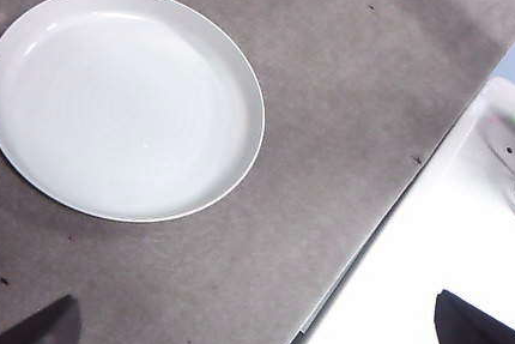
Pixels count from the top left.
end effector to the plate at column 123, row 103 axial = 275mm
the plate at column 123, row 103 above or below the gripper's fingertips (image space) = Above
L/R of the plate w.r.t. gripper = Left
